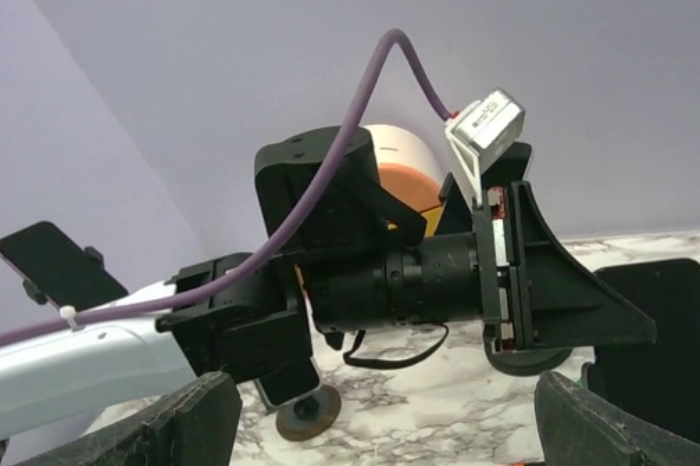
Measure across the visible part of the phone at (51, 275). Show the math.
Real span ≈ 7.4 cm
Edges: (31, 291), (84, 250)
Span in the image = √((84 - 31)² + (291 - 250)²) = 67 px
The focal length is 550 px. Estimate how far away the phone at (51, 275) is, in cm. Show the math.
Distance from the camera = focal length × real span / span in the image = 550 × 7.4 / 67 = 60.7 cm
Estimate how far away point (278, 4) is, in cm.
74.9
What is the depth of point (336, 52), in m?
0.767
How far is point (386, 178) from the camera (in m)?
0.657
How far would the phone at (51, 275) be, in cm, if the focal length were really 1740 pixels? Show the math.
Distance from the camera = focal length × real span / span in the image = 1740 × 7.4 / 67 = 192.2 cm
